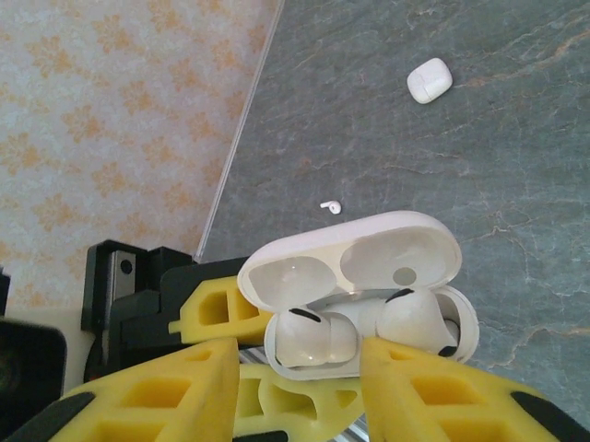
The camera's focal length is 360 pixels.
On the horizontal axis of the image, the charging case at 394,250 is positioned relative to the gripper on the right.
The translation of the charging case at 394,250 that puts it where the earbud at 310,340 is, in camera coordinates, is 2.1 cm to the left, 2.4 cm down and 0.5 cm forward.
